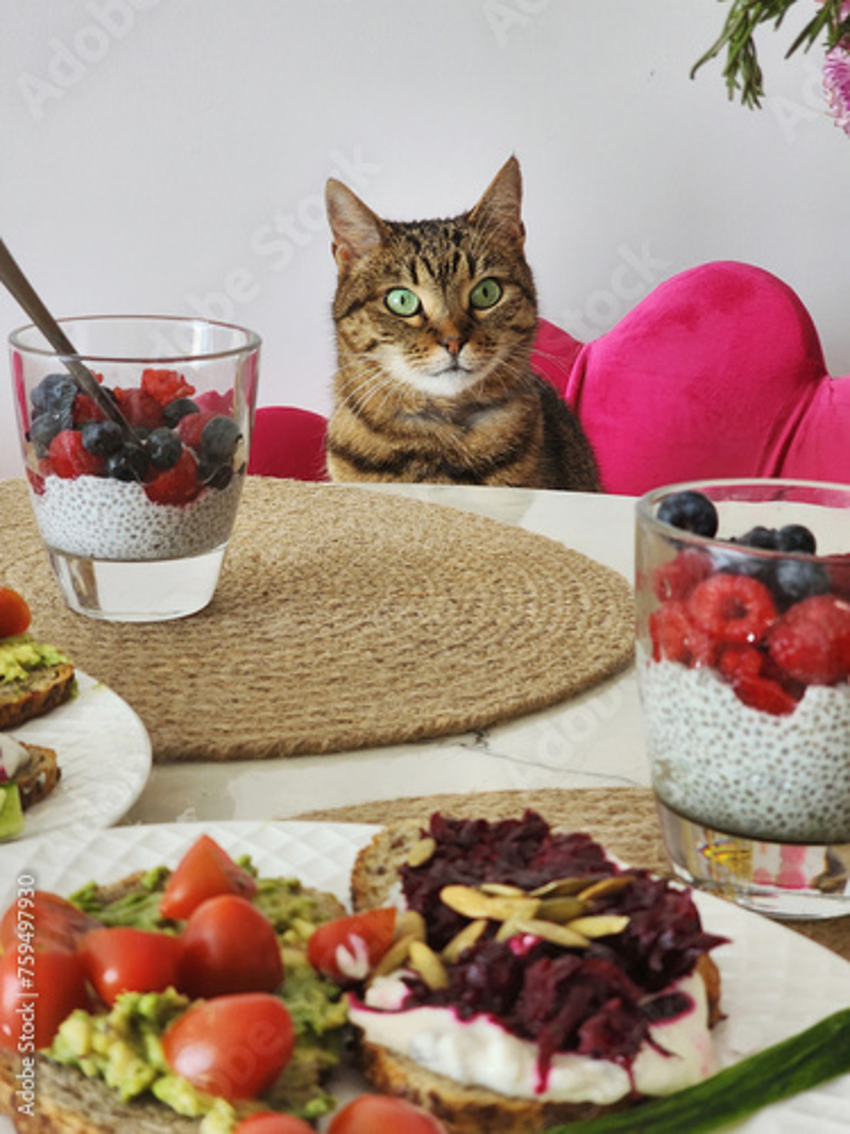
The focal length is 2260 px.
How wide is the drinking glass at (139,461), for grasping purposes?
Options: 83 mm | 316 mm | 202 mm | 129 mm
83 mm

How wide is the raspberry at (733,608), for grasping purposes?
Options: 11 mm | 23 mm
23 mm

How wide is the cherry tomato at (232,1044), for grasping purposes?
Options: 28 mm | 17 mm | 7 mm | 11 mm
28 mm

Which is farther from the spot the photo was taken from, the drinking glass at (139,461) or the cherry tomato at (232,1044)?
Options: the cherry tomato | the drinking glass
the drinking glass

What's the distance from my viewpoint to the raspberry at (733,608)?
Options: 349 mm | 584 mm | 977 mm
584 mm

